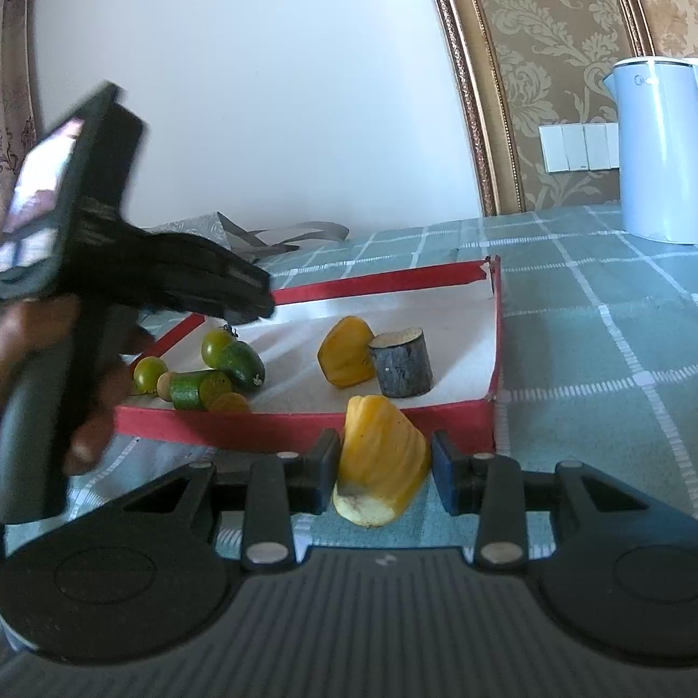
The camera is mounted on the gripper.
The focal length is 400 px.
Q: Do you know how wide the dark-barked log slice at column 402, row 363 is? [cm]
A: 3.4 cm
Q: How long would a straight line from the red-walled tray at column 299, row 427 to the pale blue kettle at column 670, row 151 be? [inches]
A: 19.3 in
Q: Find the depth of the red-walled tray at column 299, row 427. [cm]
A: 19.8 cm
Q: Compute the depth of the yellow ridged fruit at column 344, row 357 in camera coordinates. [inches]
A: 10.1 in
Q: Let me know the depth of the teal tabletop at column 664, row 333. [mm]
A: 235 mm
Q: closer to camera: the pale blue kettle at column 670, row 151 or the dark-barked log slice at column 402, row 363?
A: the dark-barked log slice
